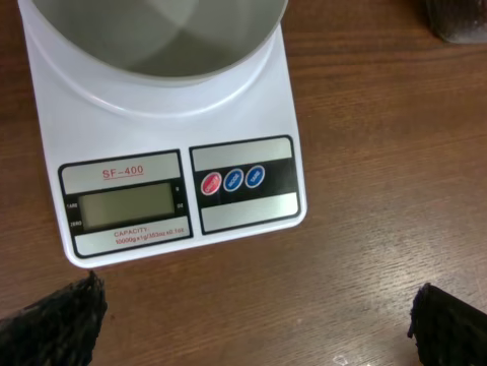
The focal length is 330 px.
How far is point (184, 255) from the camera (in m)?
0.221
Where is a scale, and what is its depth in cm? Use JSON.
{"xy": [175, 157], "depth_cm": 20.2}
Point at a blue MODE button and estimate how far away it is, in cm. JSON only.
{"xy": [256, 174], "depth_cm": 21.7}
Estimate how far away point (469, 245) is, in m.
0.282
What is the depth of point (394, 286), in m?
0.261
